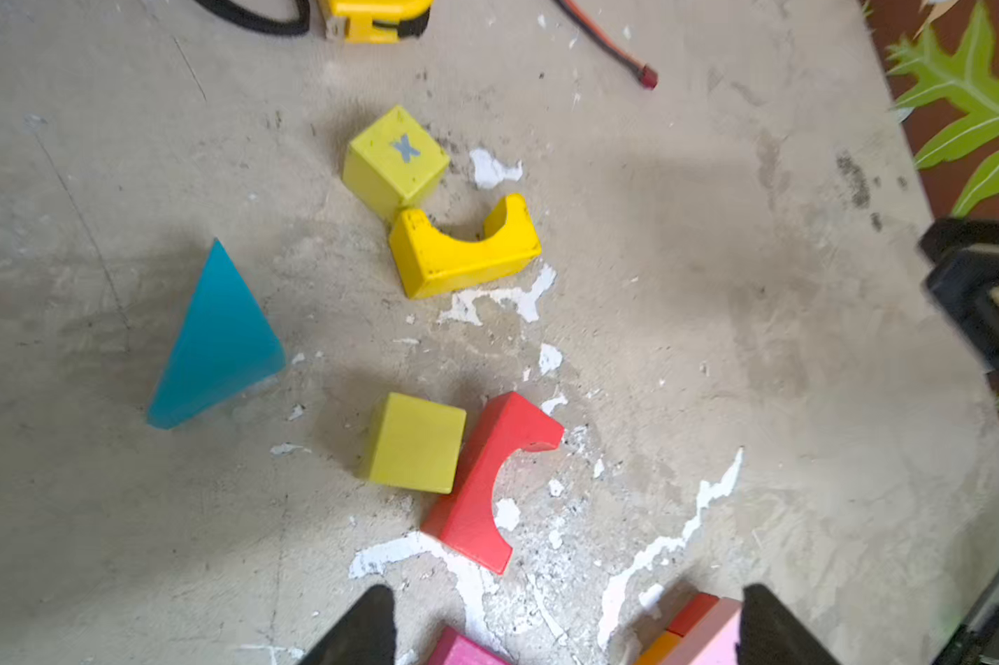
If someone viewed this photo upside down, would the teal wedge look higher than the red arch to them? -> no
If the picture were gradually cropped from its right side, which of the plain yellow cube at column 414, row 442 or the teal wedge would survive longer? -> the teal wedge
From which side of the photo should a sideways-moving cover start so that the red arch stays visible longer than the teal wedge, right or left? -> left
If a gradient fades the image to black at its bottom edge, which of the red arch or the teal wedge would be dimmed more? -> the red arch
